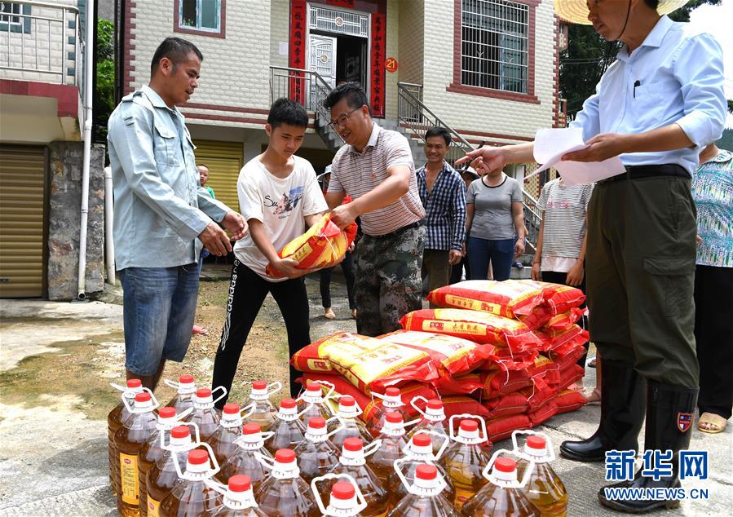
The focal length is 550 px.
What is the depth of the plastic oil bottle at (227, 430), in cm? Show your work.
Edges: (238, 404), (218, 462)
Physical size ~ 20.6 cm
Size in the image = sqrt((238 - 218)**2 + (462 - 404)**2) = 61 px
Distance from the camera = focal length * physical size / size in the image = 550 * 20.6 / 61 = 185.7 cm
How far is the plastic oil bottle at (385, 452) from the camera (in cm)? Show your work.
Edges: (401, 414), (377, 476)
Physical size ~ 21.9 cm
Size in the image = sqrt((401 - 377)**2 + (476 - 414)**2) = 66 px
Distance from the camera = focal length * physical size / size in the image = 550 * 21.9 / 66 = 182.5 cm
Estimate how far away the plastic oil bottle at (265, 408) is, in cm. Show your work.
Edges: (277, 381), (264, 431)
Physical size ~ 19.9 cm
Size in the image = sqrt((277 - 264)**2 + (431 - 381)**2) = 52 px
Distance from the camera = focal length * physical size / size in the image = 550 * 19.9 / 52 = 210.5 cm
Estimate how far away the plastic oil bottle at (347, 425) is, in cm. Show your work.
Edges: (340, 395), (340, 447)
Physical size ~ 18.1 cm
Size in the image = 447 - 395 = 52 px
Distance from the camera = focal length * physical size / size in the image = 550 * 18.1 / 52 = 191.4 cm
